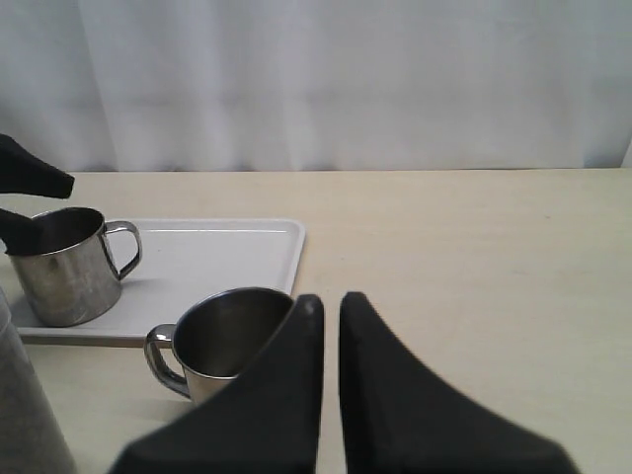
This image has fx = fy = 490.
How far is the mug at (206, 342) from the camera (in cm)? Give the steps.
True size ~ 10.0 cm
Opposite edges: (159, 380), (274, 290)
Size in pixels = sqrt((274 - 159)**2 + (380 - 290)**2) = 146 px
Depth = focal length * true size / size in pixels = 490 * 10.0 / 146 = 33.6 cm
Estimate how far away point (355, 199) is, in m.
0.640
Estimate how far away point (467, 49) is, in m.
0.613
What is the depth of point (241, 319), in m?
0.353
